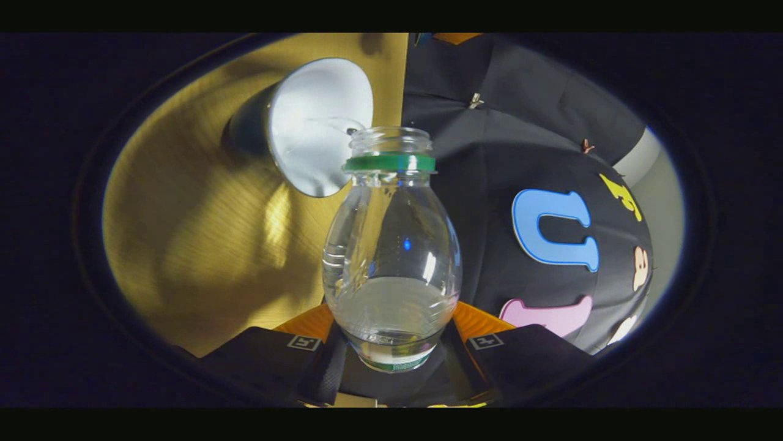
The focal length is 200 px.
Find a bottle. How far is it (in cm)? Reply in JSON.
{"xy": [393, 265], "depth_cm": 7.7}
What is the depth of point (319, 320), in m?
0.098
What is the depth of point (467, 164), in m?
0.517
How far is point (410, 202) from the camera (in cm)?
7.7
